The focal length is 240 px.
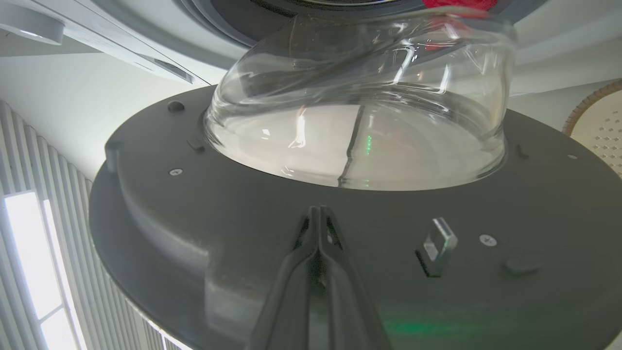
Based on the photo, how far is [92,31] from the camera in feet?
0.686

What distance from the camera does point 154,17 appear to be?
21.0 centimetres

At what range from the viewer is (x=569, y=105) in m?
0.517

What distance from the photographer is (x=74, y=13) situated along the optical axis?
17.4 cm

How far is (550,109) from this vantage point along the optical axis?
572 millimetres

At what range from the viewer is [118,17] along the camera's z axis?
7.65 inches

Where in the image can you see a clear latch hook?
[437,243]

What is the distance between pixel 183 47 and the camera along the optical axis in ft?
0.880
